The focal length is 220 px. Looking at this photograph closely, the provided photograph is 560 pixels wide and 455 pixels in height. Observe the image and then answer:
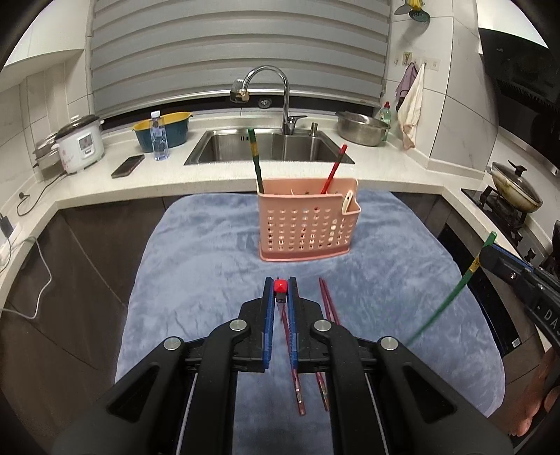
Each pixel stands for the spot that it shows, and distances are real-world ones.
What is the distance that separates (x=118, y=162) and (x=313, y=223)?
815 millimetres

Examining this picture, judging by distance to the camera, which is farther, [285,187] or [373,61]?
[373,61]

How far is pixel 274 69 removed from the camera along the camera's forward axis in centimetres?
69.9

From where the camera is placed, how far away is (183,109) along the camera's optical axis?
3.093 feet

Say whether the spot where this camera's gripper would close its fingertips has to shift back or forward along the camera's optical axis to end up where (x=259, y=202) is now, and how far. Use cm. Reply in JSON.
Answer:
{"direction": "forward", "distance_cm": 20.8}

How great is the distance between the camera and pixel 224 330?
0.069 m

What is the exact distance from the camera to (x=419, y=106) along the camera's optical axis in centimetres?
69.6

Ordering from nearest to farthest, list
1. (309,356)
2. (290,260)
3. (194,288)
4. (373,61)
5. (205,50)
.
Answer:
1. (309,356)
2. (194,288)
3. (290,260)
4. (205,50)
5. (373,61)

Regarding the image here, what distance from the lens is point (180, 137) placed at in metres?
0.752

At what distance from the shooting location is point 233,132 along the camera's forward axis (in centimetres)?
94.4

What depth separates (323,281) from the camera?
1.218ft

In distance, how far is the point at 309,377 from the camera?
243mm

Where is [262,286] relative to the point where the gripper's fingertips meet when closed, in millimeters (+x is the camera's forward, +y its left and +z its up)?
(233, 31, -69)

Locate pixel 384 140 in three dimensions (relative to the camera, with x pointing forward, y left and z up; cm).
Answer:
(101.0, -56.6, 47.5)

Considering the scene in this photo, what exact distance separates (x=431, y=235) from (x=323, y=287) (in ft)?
1.292

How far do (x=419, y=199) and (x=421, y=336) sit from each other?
0.601 metres

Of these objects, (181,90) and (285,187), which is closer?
(285,187)

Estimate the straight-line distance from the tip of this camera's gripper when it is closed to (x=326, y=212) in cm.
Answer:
24.3

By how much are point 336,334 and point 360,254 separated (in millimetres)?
384

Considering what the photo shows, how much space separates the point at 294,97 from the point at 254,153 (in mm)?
932

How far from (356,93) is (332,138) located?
0.379m

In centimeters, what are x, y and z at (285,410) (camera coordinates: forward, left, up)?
(20.5, -0.7, -23.8)

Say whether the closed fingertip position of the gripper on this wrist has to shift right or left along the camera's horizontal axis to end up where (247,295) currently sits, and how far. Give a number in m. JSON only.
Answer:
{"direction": "left", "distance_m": 0.055}

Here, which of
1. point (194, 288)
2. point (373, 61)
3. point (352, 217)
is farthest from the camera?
point (373, 61)

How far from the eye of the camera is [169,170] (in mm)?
596

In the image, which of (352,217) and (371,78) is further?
(371,78)

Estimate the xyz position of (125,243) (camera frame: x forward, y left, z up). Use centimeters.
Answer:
(65.4, 57.9, -6.0)
